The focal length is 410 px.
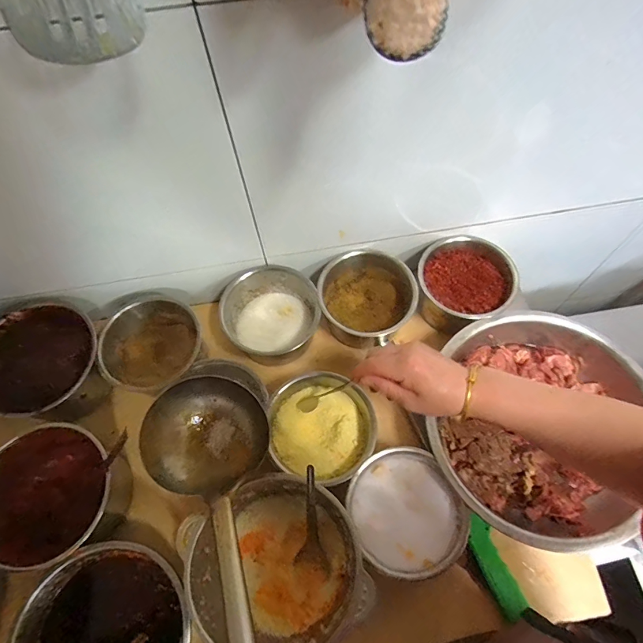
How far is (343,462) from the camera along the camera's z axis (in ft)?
1.61

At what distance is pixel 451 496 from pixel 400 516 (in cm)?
6.4

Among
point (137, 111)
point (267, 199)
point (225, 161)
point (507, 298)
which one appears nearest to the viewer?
point (137, 111)

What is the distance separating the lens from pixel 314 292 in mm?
569

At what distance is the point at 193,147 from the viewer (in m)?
0.41

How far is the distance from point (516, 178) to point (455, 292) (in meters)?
0.81

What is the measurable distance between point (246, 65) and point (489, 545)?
559 mm

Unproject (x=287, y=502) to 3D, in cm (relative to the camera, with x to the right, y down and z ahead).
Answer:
(-4.1, 22.1, 48.4)

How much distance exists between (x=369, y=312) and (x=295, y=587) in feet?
1.22

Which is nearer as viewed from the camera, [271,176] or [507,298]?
[271,176]

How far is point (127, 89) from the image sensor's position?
0.35 metres

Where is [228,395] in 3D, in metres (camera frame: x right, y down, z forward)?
(-0.096, 0.077, 0.419)

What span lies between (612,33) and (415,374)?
0.67 meters

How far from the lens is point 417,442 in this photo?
21.26 inches

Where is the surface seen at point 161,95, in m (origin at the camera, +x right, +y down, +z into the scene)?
(-0.136, -0.191, 0.361)

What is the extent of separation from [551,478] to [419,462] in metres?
0.18

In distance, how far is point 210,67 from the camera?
13.79 inches

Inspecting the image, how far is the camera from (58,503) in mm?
505

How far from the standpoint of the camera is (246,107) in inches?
15.02

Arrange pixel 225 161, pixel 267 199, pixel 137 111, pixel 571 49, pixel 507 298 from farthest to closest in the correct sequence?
pixel 571 49 > pixel 507 298 > pixel 267 199 > pixel 225 161 > pixel 137 111

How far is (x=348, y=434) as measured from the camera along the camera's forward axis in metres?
0.51

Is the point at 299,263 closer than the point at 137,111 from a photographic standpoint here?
No
